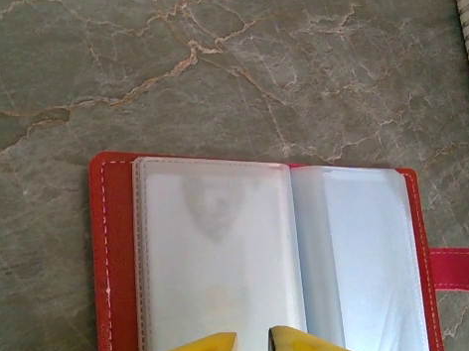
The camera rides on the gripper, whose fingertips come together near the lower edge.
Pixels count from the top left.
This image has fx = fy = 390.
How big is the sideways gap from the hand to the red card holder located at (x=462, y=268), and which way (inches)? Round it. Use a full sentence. Taken left-right from the claw, the red card holder is located 4 inches right.
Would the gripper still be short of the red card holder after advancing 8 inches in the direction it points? No.
